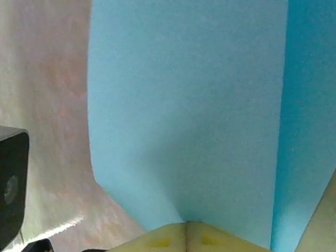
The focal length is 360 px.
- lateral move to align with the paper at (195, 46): 0.1 in right
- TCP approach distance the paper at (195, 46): 1.2 in
